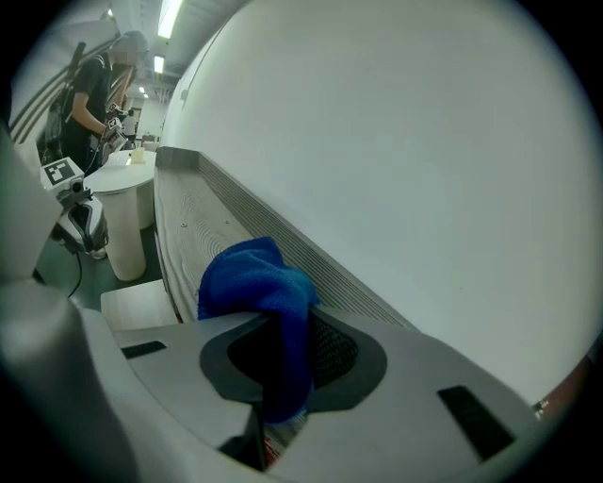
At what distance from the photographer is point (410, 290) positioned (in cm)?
10.7

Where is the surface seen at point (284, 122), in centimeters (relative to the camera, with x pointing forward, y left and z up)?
(16.3, 2.1, 15.7)

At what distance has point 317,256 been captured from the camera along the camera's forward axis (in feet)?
0.47

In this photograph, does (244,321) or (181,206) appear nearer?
(244,321)

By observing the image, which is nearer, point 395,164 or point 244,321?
point 244,321

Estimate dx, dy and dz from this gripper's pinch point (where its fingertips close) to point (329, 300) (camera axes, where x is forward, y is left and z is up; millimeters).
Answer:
(28, -37, -11)

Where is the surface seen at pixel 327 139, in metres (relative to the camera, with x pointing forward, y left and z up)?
(0.134, -0.030, 0.105)

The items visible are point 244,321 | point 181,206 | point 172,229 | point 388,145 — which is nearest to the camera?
point 244,321

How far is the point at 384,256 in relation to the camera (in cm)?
11.8

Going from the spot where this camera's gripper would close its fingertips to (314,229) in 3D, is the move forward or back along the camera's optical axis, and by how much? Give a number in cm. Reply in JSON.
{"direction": "forward", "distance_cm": 5.1}

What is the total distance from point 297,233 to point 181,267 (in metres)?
0.12

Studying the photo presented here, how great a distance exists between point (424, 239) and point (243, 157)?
0.28 m

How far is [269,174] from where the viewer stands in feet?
0.61

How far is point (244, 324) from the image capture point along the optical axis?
0.07 meters

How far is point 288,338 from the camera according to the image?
0.276ft

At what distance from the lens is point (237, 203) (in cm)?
21.0

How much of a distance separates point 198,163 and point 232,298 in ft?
1.36

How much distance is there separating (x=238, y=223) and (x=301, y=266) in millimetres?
124

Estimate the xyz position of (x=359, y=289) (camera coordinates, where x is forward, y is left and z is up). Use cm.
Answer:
(12.2, -5.6, -4.8)

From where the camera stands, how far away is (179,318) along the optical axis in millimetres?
79

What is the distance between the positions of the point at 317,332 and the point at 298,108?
0.24m

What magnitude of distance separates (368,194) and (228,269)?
133 millimetres

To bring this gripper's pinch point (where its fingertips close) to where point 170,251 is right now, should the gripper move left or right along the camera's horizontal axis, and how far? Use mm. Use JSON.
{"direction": "left", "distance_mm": 125}

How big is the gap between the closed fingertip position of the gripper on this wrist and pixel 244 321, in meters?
0.04

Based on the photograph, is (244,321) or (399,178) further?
(399,178)

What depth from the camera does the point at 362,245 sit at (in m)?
0.13

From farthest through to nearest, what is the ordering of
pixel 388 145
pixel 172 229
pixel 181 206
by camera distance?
pixel 181 206, pixel 172 229, pixel 388 145
